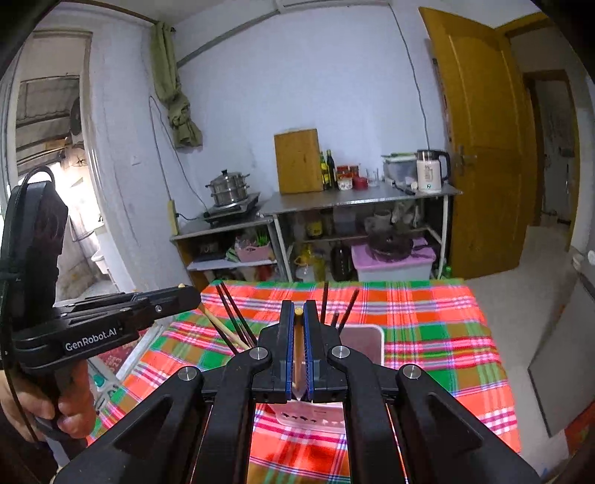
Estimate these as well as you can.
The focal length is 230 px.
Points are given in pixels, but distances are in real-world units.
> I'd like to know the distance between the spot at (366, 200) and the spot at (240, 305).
About 89.9 centimeters.
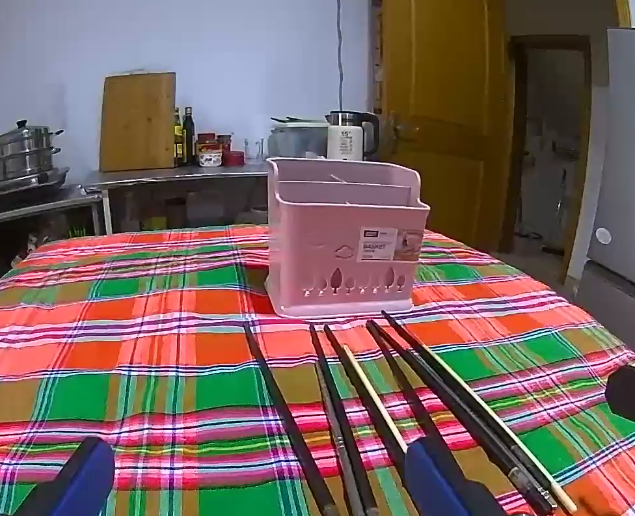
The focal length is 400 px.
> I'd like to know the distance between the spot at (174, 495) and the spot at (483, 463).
About 18.6 centimeters.
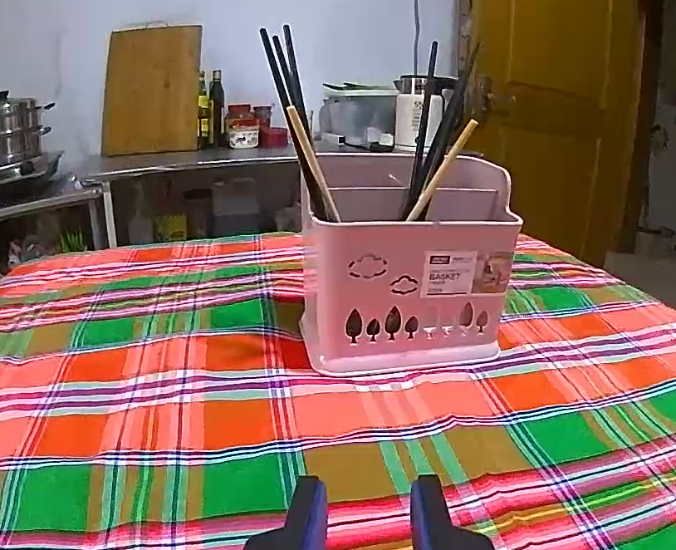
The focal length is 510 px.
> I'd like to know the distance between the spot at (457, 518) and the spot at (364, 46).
About 186.0 centimeters.
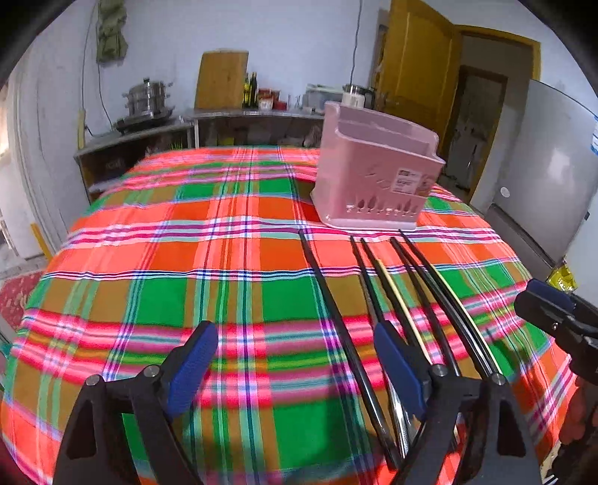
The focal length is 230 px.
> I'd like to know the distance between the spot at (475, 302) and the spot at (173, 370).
About 28.5 centimeters.
